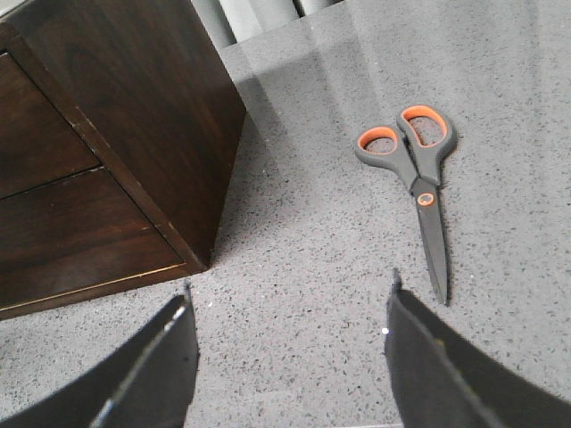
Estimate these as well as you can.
lens-to-spot at pixel (139, 39) distance: 0.333 m
lens-to-spot at pixel (167, 81) distance: 0.357 m
lens-to-spot at pixel (487, 269) distance: 0.256 m
